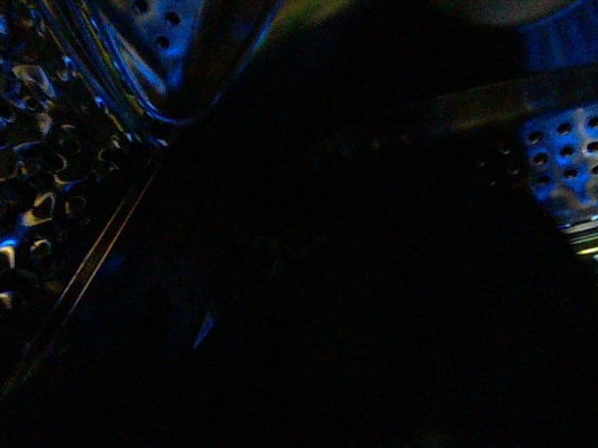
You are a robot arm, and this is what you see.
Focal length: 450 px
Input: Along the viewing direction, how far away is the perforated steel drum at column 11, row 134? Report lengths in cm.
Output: 24.1
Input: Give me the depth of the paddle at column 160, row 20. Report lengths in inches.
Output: 11.2
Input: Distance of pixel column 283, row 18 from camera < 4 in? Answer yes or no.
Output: no
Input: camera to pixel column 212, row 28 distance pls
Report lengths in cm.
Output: 28.3
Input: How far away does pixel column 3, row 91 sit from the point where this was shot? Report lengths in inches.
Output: 9.6
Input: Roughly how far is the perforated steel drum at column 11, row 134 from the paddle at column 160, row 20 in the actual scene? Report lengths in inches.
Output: 4.4
